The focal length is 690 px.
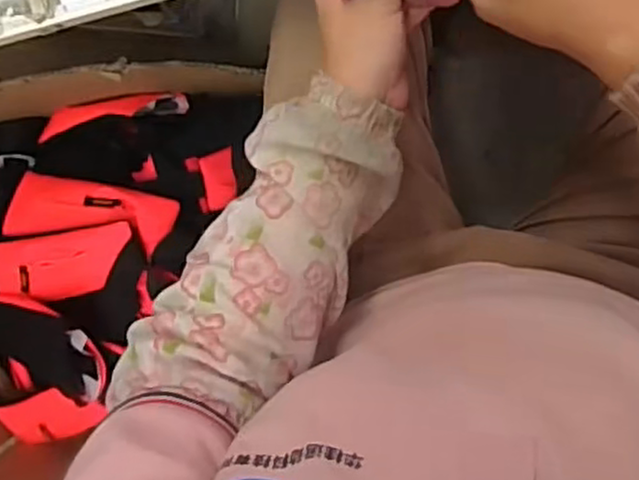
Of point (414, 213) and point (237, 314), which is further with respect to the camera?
point (414, 213)

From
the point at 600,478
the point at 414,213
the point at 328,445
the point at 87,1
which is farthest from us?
the point at 414,213

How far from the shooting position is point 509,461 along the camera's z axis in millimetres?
278

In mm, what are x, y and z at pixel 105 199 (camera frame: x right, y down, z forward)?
(-273, -53, 898)

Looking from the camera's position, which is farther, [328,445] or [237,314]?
[237,314]

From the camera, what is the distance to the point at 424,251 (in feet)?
1.793

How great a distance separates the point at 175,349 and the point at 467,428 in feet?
0.576

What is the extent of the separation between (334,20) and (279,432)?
25.2cm

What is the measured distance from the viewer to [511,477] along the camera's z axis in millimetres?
270

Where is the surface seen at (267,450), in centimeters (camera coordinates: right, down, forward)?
(-2.2, 9.1, 30.6)

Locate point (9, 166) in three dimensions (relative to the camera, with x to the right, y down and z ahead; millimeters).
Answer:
(-457, -110, 1043)

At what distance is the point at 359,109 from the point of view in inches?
16.49

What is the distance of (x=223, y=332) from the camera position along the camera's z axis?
1.325 ft

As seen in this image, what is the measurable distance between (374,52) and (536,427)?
24.2 centimetres

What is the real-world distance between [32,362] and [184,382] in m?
0.716

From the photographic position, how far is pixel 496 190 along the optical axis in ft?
3.927

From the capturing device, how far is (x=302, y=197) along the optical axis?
1.353 ft

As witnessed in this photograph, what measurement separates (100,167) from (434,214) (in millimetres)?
576

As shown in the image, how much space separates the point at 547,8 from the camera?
332mm

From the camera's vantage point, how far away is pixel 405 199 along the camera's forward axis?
56.5 centimetres

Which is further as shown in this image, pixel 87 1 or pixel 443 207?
pixel 443 207

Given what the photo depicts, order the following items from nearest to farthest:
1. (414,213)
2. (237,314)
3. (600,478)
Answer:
(600,478), (237,314), (414,213)

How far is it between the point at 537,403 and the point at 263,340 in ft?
0.543
